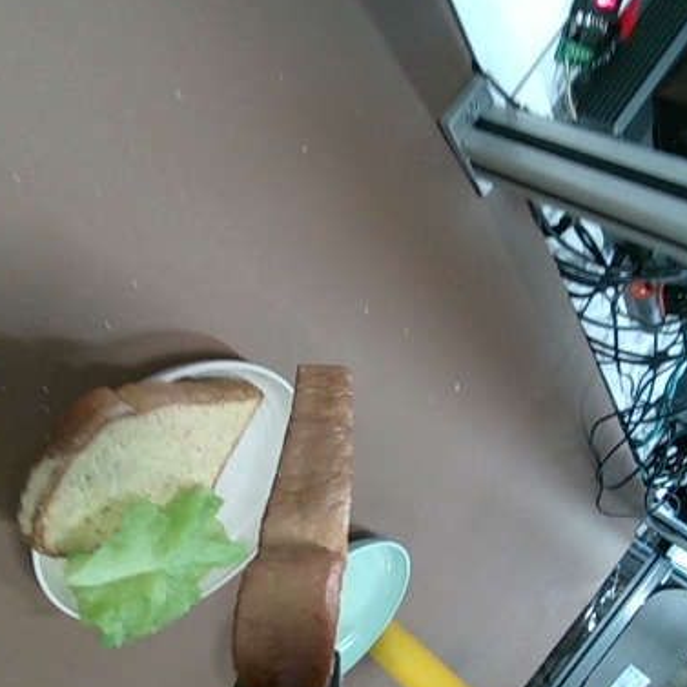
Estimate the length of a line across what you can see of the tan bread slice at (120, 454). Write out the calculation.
Actual size ≈ 14.9 cm
Edges: (20, 509), (251, 385)
Size in pixels = √((251 − 20)² + (509 − 385)²) = 262 px
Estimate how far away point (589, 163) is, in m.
0.424
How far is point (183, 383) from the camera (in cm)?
39.1
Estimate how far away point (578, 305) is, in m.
0.732
